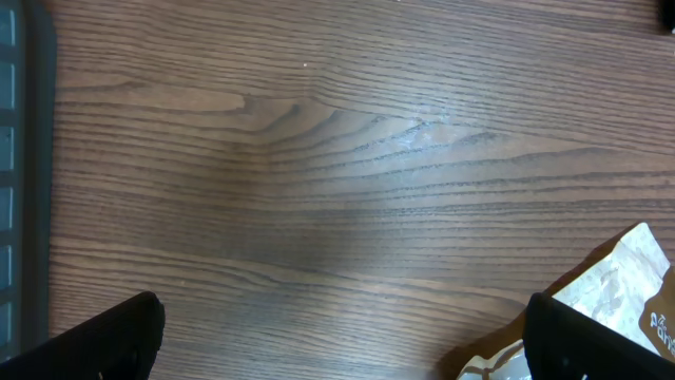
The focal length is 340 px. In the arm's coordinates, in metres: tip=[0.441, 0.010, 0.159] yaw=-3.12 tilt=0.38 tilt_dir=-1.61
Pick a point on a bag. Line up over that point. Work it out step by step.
Bag: pixel (633, 285)
Where the gripper would land: (332, 219)
Error right in the image ≈ 0.240 m
Error up in the image ≈ -0.052 m
Image right, in the arm's axes = (cos(yaw), sin(yaw)) = (cos(-3.12), sin(-3.12)) = (-1.000, -0.022)
Image up, in the arm's axes = (-sin(yaw), cos(yaw)) = (0.022, -1.000)
Move = error right × image right + error up × image up = 0.240 × (-1.000, -0.022) + (-0.052) × (0.022, -1.000) = (-0.241, 0.047) m
Goal = tip + move = (0.441, 0.010) + (-0.241, 0.047) = (0.200, 0.057) m
Distance to move = √((-0.241)² + 0.047²) = 0.246 m
Lined up before moving (within 0.02 m)? 0.246 ≥ 0.02, so no
